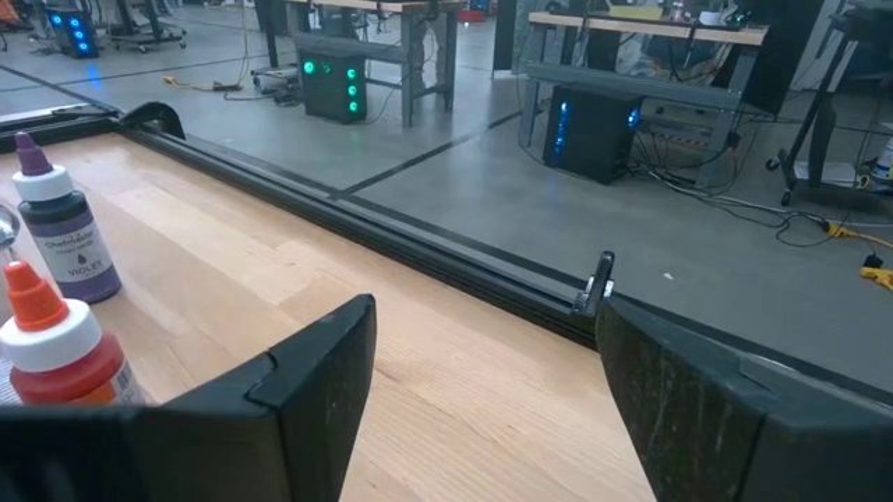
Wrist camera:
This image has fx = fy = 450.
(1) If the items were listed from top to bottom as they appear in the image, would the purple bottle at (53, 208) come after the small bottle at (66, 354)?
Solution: no
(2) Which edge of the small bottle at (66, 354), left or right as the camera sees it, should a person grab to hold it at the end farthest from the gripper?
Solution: left
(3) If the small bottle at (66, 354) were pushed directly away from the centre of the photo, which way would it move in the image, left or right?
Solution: left
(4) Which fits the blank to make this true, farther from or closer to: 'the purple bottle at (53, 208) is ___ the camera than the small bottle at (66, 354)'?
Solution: farther from
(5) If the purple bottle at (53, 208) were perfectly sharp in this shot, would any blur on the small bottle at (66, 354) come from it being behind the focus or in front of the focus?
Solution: in front of the focus
